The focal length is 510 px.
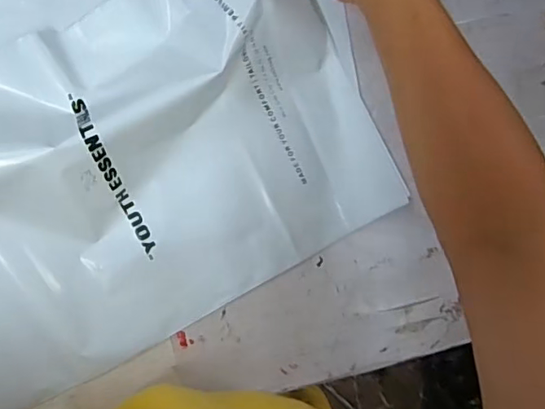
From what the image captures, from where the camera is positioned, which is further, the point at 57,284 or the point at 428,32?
the point at 57,284

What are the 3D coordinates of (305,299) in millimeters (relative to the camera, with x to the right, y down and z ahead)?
(28, 91, 510)

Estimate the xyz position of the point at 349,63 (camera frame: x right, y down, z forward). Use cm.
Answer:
(6.9, -13.2, 48.6)

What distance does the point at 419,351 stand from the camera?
54.9 centimetres

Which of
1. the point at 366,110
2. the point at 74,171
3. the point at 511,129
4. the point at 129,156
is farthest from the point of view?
the point at 366,110

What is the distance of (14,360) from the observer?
1.503 ft

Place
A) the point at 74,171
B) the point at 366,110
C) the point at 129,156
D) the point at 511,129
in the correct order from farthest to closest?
the point at 366,110 > the point at 129,156 > the point at 74,171 > the point at 511,129

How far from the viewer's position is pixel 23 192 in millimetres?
403

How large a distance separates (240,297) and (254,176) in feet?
0.39

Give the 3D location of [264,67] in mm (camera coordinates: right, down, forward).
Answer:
(-9, -124, 457)

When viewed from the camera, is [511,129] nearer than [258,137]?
Yes

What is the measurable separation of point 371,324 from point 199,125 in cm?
26.2

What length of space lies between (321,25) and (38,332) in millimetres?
382

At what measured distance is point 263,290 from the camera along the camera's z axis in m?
0.50

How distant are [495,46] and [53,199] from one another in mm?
434

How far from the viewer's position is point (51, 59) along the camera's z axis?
421 mm

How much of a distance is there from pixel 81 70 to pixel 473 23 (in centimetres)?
37.0

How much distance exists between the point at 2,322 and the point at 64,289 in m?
0.06

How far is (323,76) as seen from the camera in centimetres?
47.7

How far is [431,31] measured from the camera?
366 mm

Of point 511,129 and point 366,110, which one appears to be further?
point 366,110

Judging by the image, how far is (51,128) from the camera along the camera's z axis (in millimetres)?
399

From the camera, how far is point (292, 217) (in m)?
0.49
